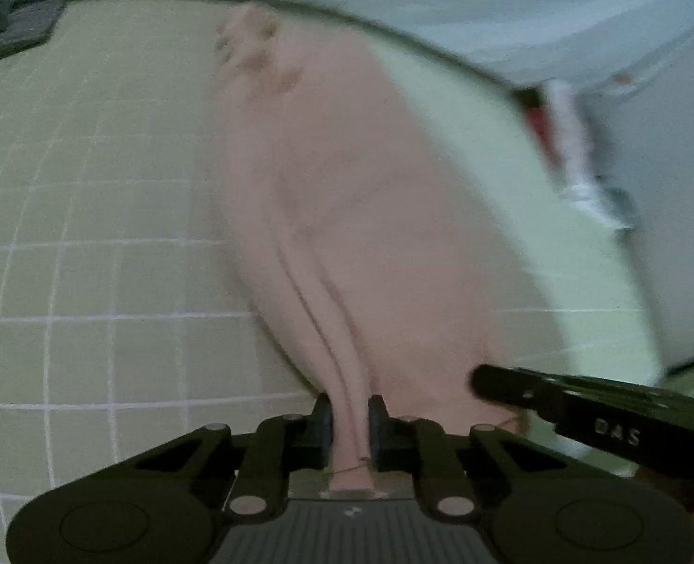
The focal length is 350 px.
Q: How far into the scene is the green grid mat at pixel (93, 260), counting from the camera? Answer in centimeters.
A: 14.0 cm.
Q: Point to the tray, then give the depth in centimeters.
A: I can't spot any tray.
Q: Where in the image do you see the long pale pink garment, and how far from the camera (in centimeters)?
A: (352, 203), 20.6 cm
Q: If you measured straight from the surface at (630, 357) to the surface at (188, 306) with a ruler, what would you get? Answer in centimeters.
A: Best guess: 49.2 cm.
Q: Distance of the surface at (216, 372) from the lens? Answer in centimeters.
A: About 14.2 cm.
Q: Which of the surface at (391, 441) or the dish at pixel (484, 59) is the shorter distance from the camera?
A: I don't see the dish anywhere in the frame.
